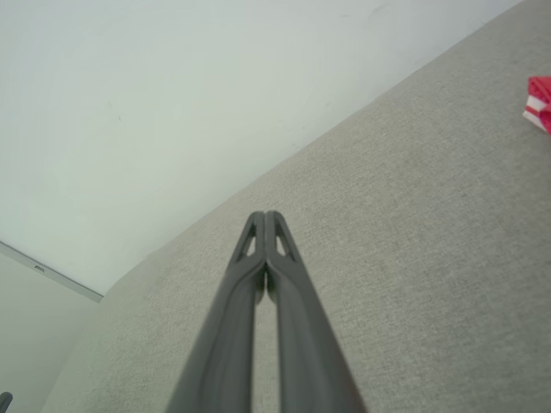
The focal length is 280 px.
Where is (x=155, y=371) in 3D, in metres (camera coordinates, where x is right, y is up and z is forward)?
(-0.141, -0.194, 0.323)

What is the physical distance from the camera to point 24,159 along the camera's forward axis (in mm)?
697

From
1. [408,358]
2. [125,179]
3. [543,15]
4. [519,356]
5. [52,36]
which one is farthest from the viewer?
[125,179]

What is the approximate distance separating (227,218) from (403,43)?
1.486ft

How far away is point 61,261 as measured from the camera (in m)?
0.952

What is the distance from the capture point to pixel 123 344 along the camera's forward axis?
42.4 cm

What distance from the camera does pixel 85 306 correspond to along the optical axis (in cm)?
106.2

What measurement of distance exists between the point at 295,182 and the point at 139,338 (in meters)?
0.318

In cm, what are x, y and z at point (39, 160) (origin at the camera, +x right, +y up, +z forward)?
(-61.7, 12.0, 69.8)

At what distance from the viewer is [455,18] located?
0.489 meters

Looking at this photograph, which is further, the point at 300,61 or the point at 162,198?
the point at 162,198

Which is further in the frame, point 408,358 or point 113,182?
point 113,182

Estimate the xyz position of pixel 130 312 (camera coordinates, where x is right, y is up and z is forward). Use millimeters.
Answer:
(-256, -188, 486)

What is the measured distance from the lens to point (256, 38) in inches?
20.55

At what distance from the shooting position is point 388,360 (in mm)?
181

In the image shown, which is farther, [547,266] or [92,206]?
[92,206]

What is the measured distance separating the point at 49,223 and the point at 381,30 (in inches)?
40.54

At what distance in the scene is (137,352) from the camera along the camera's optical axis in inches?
14.84

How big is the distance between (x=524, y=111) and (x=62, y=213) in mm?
1024

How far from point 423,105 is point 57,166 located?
0.833 meters

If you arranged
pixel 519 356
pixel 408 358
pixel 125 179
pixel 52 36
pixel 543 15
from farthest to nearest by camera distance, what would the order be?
pixel 125 179
pixel 52 36
pixel 543 15
pixel 408 358
pixel 519 356

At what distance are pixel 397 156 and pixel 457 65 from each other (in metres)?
0.145

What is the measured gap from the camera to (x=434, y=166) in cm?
25.0
